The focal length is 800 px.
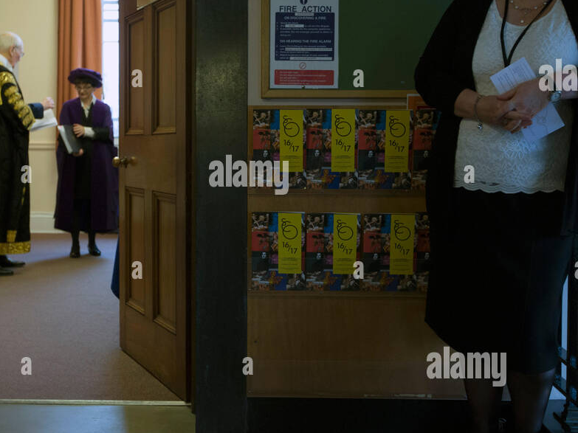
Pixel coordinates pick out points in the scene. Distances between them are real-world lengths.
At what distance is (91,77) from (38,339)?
3.23 m

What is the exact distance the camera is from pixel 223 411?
8.45 ft

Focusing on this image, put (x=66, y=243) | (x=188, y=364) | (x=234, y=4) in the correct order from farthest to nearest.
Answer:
(x=66, y=243) > (x=188, y=364) > (x=234, y=4)

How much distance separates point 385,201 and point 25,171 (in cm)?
347

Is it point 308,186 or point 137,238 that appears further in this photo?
point 137,238

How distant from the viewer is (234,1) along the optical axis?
248 centimetres

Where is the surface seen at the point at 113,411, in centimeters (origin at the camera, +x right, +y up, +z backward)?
(-64, -71, -289)

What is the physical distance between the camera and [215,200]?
2.52 meters

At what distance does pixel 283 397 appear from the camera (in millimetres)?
2586

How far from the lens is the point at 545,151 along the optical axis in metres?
2.07

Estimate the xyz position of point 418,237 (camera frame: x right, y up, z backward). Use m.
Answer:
(0.41, -0.07, -2.58)

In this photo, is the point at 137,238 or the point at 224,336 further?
the point at 137,238

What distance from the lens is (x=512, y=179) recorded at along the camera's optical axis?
2.07 meters

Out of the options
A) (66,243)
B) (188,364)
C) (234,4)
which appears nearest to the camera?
(234,4)

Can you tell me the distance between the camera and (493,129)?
209 centimetres

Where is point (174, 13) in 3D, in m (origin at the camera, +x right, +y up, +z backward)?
(-0.44, 0.78, -3.06)

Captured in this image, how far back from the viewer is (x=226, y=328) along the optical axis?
8.38ft

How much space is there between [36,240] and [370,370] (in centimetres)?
598

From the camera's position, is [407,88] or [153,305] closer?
[407,88]

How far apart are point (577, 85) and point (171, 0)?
1.64m

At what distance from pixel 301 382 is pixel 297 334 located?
156 mm

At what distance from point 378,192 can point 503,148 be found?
0.56 meters

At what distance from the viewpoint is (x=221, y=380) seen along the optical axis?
256 cm
